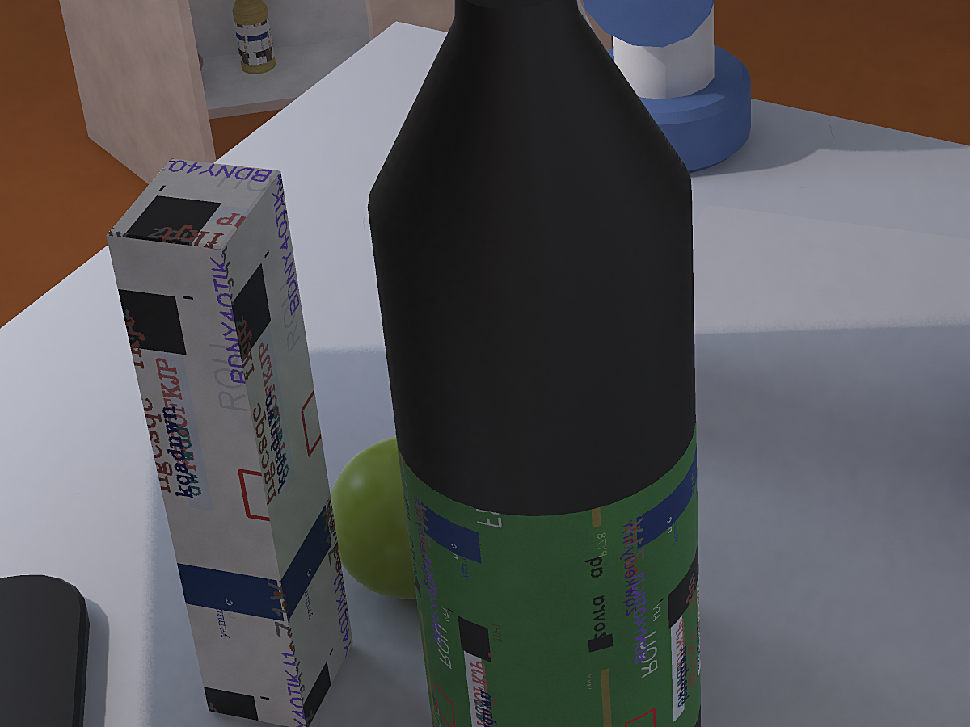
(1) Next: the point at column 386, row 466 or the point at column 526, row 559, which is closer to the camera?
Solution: It's the point at column 526, row 559.
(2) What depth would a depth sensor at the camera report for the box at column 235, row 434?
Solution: That's 0.650 m.
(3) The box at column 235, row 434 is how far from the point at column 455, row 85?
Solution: 0.171 m or so.
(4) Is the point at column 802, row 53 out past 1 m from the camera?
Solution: Yep
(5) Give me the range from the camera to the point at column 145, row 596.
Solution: Close to 0.789 m.
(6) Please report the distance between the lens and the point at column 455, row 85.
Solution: Estimated at 0.525 m.
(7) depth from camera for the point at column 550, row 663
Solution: Looks like 0.604 m.
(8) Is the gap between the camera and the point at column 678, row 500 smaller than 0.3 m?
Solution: Nope
